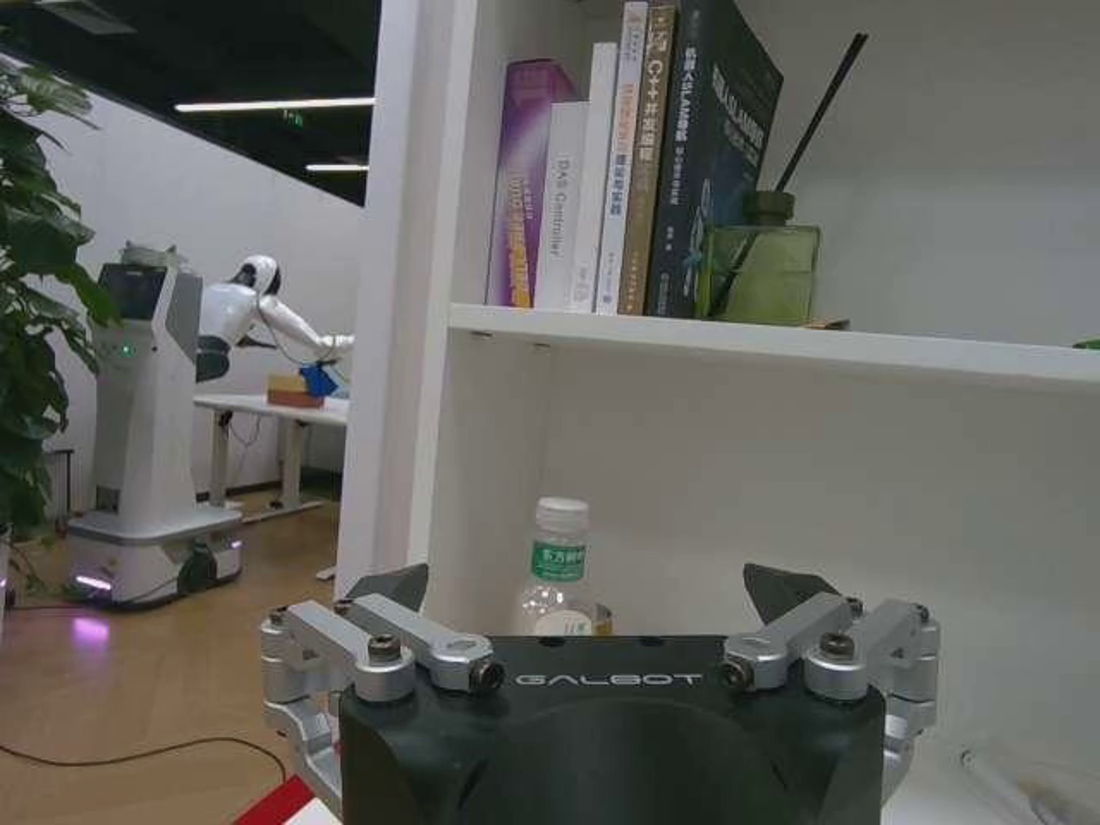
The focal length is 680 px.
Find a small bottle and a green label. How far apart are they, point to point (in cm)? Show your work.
Small bottle: pixel (552, 609), depth ≈ 49.1 cm
Green label: pixel (556, 562), depth ≈ 49.4 cm
Difference across the image ≈ 3.3 cm
Depth difference = 49.4 - 49.1 = 0.3 cm
Distance = √(difference across the image² + depth difference²) = √(3.3² + 0.3²) = 3.3 cm
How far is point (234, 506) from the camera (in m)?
3.925
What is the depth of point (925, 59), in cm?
59.3
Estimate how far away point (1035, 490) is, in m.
0.575
